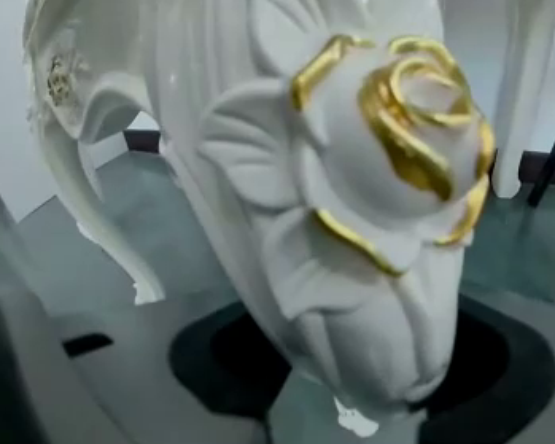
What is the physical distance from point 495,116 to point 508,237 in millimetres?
307

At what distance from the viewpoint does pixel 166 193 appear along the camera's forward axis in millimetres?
780

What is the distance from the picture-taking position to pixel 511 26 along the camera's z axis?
0.23m

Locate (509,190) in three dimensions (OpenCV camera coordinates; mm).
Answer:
(558, -44, 411)

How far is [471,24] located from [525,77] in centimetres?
17.2

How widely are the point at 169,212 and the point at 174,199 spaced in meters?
0.05

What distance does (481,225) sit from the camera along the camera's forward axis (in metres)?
0.43

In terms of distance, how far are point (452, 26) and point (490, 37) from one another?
0.10 metres

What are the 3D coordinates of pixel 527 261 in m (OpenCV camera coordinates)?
(0.492, 0.123, 0.336)

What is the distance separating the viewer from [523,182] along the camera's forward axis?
421 mm

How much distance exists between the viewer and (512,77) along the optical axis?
0.29 m

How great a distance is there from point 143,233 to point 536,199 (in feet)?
3.44

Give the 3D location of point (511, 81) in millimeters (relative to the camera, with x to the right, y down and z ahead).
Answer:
(507, -291, 300)

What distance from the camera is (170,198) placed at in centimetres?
76.0

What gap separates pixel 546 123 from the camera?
1.018ft

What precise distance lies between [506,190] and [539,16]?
41.6 cm

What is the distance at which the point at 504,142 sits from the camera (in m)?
0.36

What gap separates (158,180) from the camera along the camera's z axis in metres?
0.83
